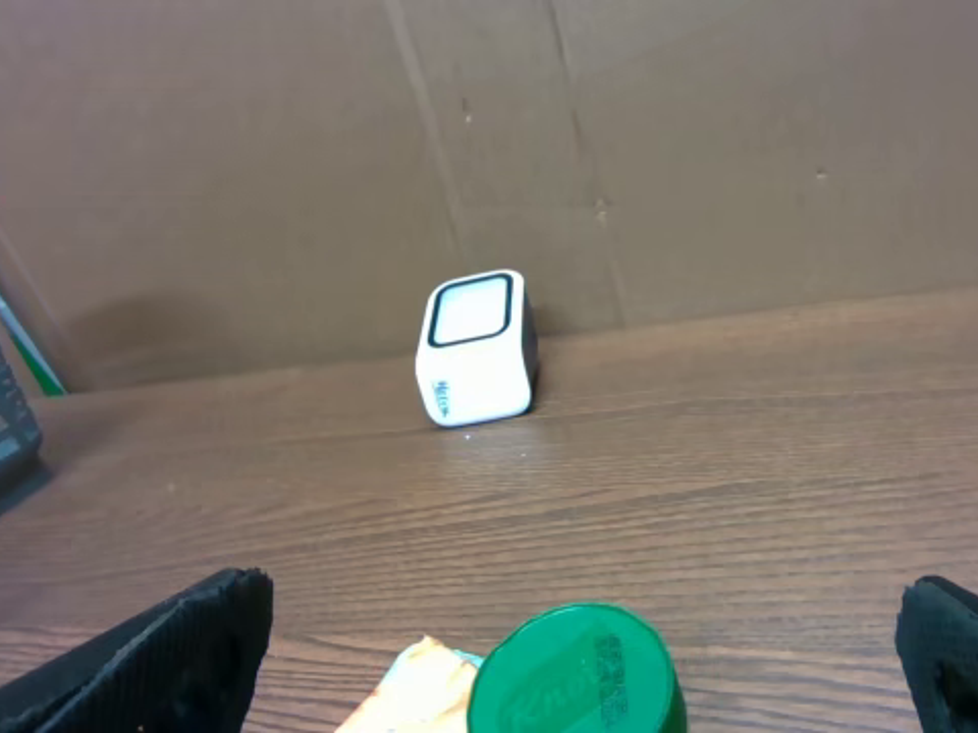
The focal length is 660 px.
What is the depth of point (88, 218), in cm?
76.3
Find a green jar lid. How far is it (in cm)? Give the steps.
Location: (577, 674)
Endpoints: (481, 668), (673, 668)
Size in pixels = 673 - 481 = 192 px
Physical size ≈ 6.2 cm
Depth = focal length · physical size / size in pixels = 660 · 6.2 / 192 = 21.3 cm
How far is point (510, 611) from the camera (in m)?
0.346
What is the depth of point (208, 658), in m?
0.081
